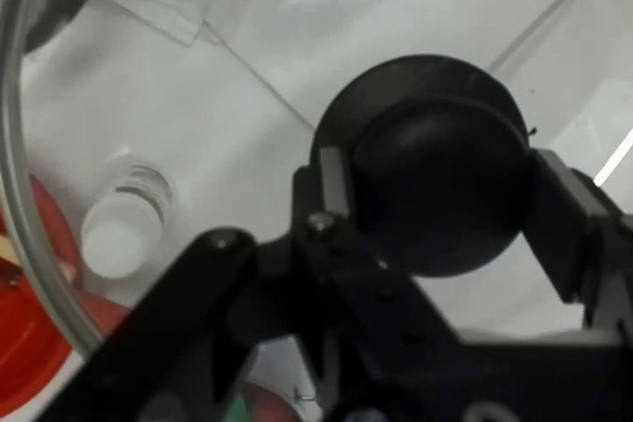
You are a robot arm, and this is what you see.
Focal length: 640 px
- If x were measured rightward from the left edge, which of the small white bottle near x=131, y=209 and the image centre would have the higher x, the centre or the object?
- the centre
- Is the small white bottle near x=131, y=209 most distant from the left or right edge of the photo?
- right
